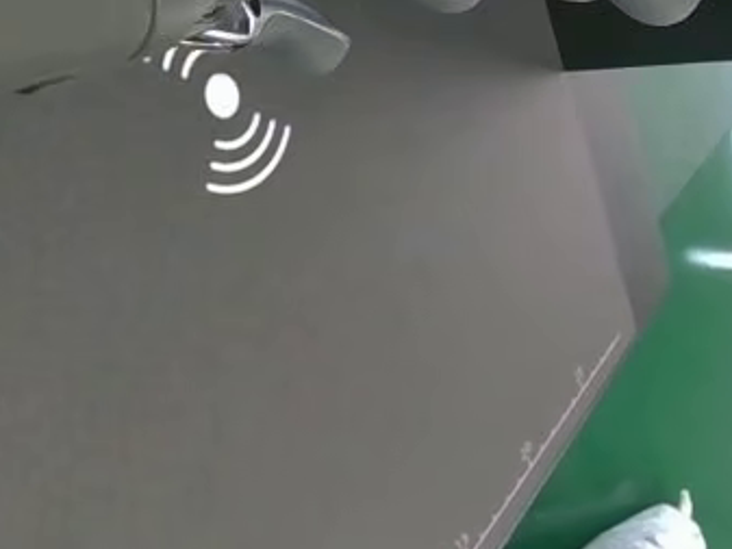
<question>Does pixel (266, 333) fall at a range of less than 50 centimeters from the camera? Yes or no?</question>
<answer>Yes.</answer>
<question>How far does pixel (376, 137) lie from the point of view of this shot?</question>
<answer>About 31.2 centimeters.</answer>
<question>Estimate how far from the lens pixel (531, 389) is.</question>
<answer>About 38.8 centimeters.</answer>
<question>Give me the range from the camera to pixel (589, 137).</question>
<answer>About 41.1 centimeters.</answer>
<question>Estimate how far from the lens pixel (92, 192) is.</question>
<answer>About 23.3 centimeters.</answer>
